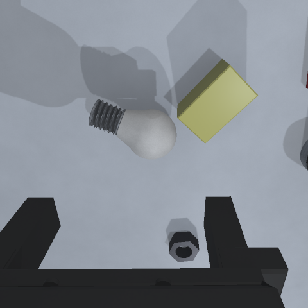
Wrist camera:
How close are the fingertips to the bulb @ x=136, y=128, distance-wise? 105 millimetres.
